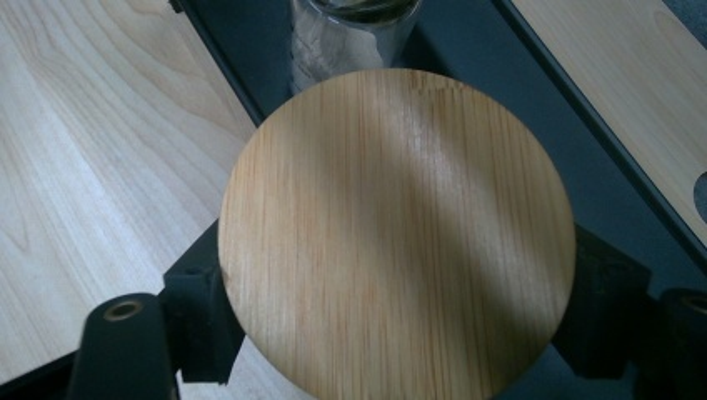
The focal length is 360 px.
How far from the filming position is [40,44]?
0.22 meters

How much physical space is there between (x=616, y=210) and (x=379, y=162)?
239 millimetres

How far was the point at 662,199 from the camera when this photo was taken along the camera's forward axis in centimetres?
23.6

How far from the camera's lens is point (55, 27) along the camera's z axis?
228 mm

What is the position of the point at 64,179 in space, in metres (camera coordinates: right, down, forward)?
(-0.168, -0.012, 0.209)

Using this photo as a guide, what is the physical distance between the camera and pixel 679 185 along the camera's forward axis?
0.26 metres

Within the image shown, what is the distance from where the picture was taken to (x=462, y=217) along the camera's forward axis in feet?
0.20

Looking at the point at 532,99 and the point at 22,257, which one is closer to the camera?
the point at 22,257

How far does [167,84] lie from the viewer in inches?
9.00

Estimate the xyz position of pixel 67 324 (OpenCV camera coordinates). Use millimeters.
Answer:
(-153, 67, 193)

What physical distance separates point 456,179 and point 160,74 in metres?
0.23

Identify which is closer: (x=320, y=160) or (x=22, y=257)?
(x=320, y=160)

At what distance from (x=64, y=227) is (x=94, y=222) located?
0.02 m

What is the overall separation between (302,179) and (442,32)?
0.23 meters

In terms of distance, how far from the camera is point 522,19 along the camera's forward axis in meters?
0.26

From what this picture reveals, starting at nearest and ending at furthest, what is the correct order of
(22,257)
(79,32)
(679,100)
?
(22,257), (79,32), (679,100)

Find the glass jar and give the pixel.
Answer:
(350, 29)

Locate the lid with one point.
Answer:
(397, 232)

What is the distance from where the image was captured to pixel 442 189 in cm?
6.1
